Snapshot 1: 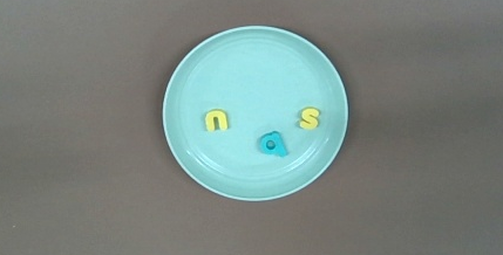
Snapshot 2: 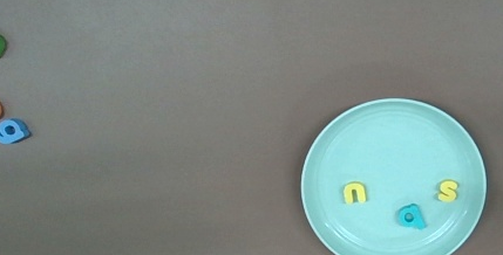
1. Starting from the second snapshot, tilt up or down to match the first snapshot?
down
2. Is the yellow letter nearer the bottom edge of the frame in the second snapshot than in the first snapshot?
yes
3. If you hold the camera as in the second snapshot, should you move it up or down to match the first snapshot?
down
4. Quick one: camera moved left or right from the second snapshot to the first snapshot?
right
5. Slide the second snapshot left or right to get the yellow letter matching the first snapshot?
left
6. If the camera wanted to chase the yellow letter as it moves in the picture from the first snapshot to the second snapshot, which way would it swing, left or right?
right
